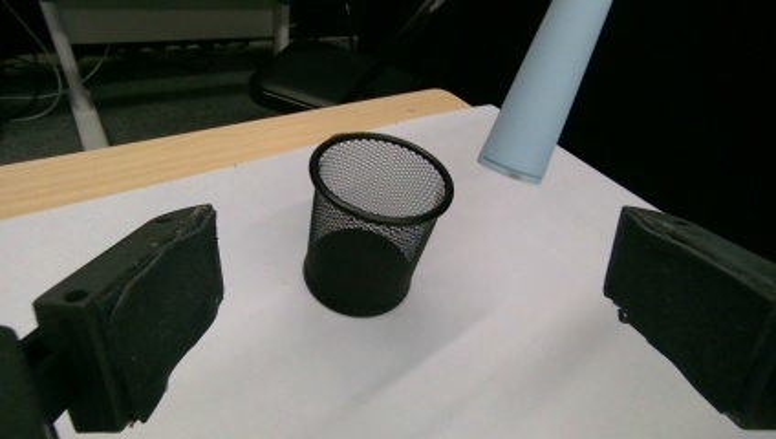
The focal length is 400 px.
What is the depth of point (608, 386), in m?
0.28
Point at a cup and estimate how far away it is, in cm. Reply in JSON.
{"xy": [376, 224], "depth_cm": 21.6}
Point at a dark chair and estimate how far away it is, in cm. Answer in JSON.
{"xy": [312, 77], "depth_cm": 104.1}
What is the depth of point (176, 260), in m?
0.07
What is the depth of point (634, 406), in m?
0.27
